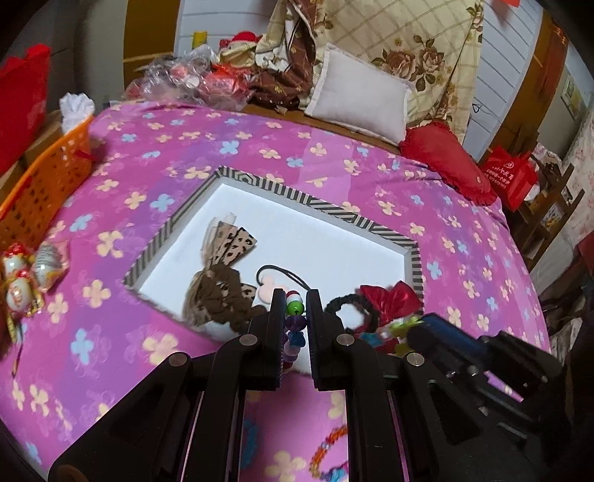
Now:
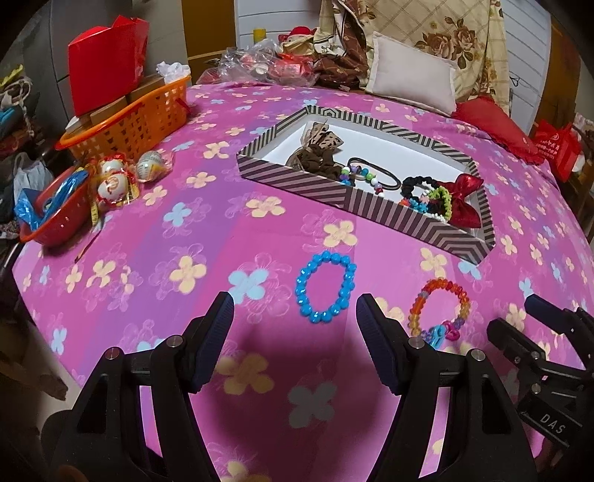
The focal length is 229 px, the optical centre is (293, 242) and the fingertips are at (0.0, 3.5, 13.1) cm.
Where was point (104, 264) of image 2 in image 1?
[37, 390]
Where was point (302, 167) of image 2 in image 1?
[199, 312]
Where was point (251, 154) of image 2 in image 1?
[134, 280]
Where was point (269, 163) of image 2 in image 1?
[157, 302]
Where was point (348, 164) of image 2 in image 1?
[258, 278]
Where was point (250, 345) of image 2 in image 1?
out of view
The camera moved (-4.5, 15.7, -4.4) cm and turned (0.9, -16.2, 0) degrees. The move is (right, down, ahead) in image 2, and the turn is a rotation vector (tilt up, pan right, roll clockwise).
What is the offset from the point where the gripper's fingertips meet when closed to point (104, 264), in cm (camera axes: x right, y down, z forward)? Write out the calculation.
Match in image 1: (37, 390)
Lens distortion: too large to triangulate
Depth by eye ≈ 20.9 cm
Right of the camera ≈ -23.2 cm
Down from the camera ≈ 2.6 cm
From the fingertips = (right, down, depth) - fingertips = (-23.2, 2.6, 20.9) - (0.0, 3.5, 13.1) = (-23.2, -0.9, 7.8) cm
Would the fingertips close on that exact spot? no
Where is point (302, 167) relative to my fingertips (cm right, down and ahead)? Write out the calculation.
Match in image 1: (199, 312)
Lens distortion: small
Without the rotation = (199, 312) rotated by (-0.9, 16.2, 0) degrees = (268, 311)
Parallax in y = 311 - 167 = 144 px
Pixels from centre = 311 - 242 = 69 px
Depth = (focal length * move down - pixels from centre * move ahead) / parallax = (229 * 15.7 - 69 * (-4.4)) / 144 = (3595.3 - (-303.6)) / 144 = 3898.9 / 144 = 27.1 cm
Right of the camera ≈ 1.1 cm
Down from the camera ≈ -9.3 cm
From the fingertips = (right, down, depth) - fingertips = (1.1, -9.3, 27.1) - (0.0, 3.5, 13.1) = (1.1, -12.8, 14.0) cm
Would the fingertips close on that exact spot? no
